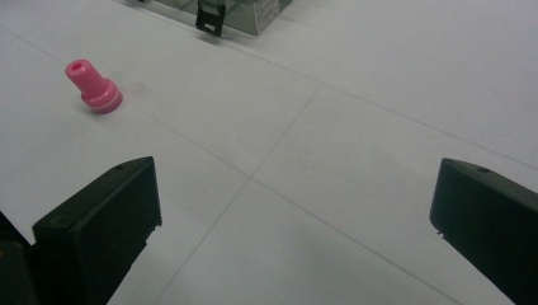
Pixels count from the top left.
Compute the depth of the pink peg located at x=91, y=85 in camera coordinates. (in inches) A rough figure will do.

8 in.

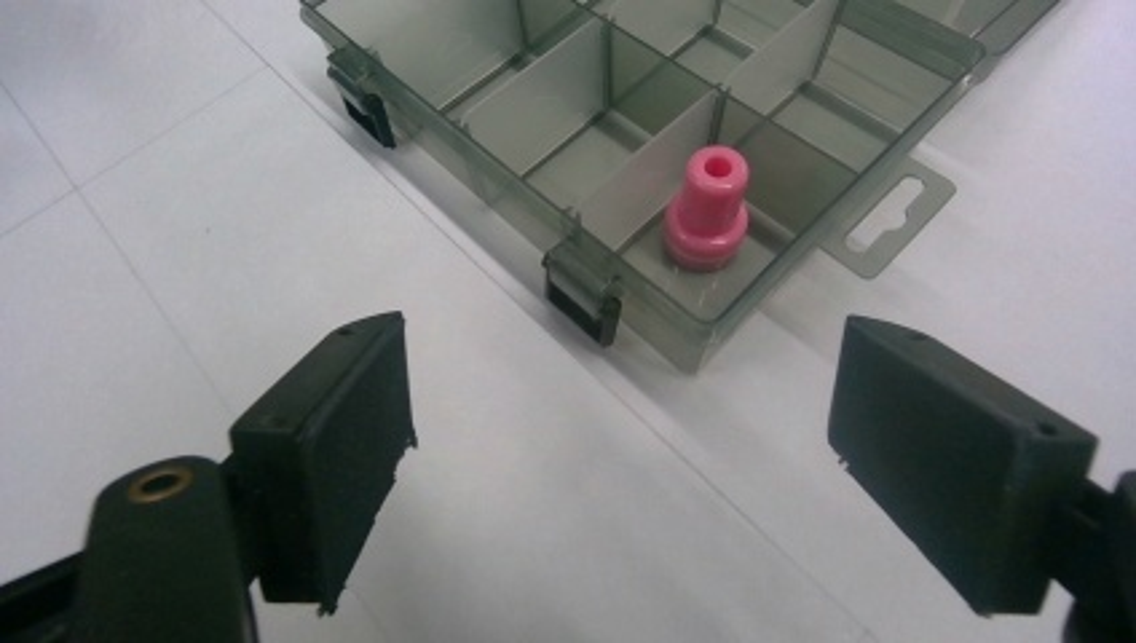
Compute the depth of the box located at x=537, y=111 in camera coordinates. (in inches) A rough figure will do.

8 in.

